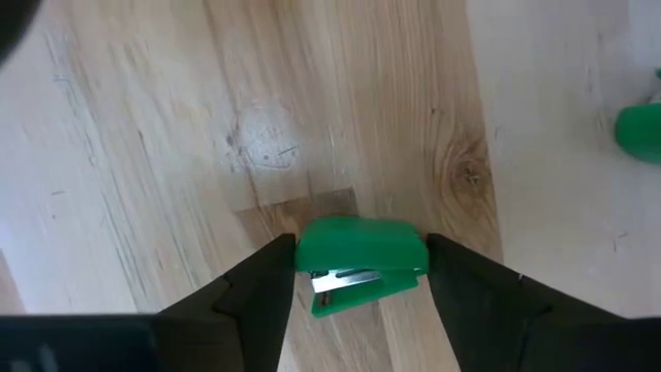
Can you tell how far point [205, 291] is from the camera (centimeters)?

6.7 cm

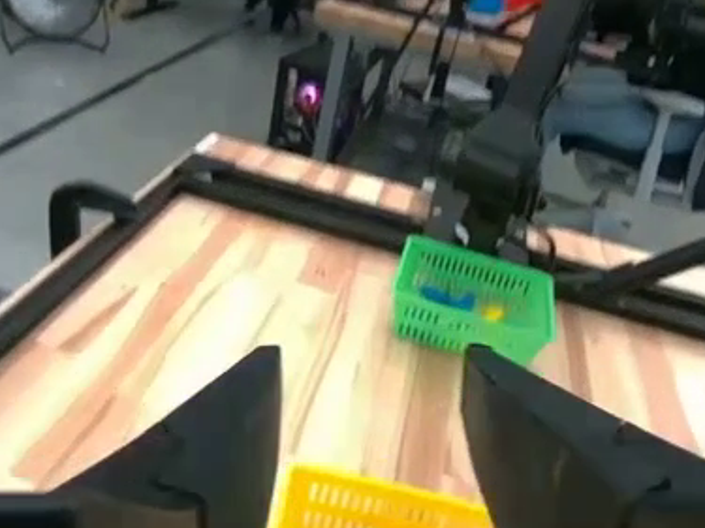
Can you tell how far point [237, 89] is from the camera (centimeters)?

344.7 cm

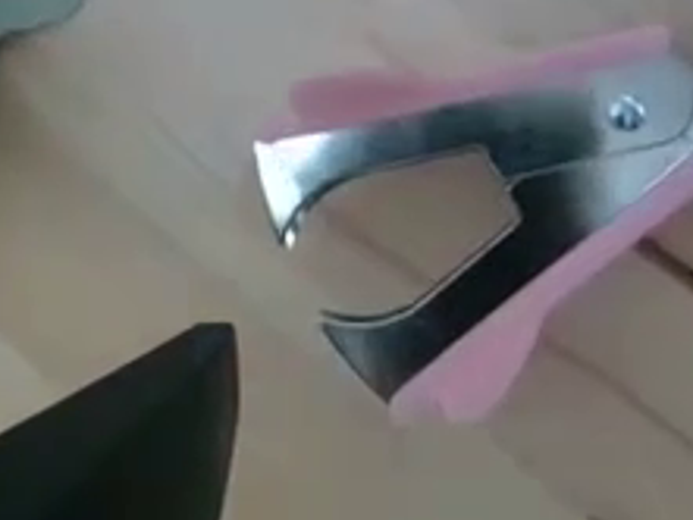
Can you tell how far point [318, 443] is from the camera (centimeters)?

15.4 cm

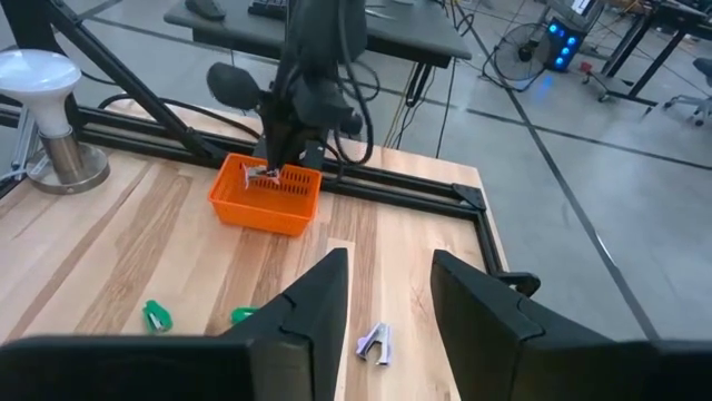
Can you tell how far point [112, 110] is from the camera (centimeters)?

66.3 cm

